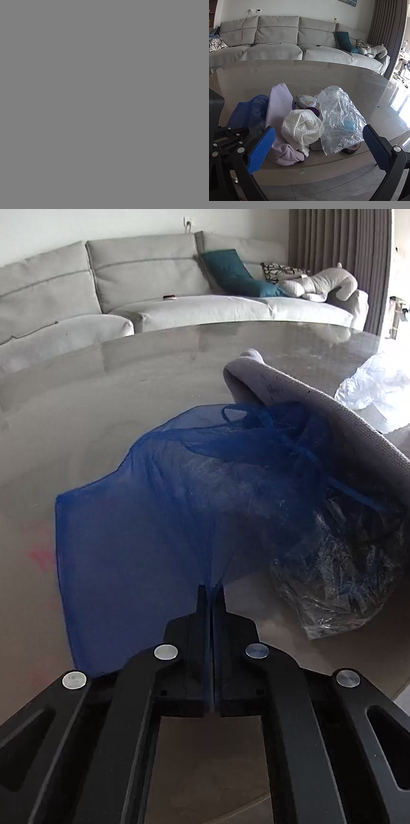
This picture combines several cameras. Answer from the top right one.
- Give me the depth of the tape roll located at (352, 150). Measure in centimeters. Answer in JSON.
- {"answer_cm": 19.5}
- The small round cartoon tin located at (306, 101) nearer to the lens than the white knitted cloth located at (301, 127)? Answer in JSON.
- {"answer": false}
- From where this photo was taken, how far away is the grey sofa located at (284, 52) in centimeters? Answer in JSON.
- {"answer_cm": 116.2}
